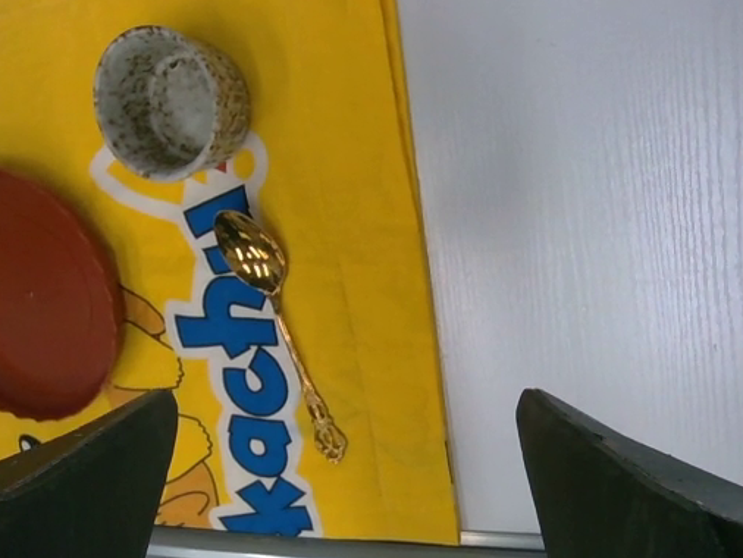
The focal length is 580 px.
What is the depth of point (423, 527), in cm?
35.2
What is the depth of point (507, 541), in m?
0.341
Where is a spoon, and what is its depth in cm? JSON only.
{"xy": [253, 254], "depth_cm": 31.0}
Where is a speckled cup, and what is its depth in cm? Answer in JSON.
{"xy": [169, 93], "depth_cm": 30.9}
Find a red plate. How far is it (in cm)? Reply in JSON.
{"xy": [12, 284], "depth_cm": 39.2}
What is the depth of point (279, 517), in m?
0.388
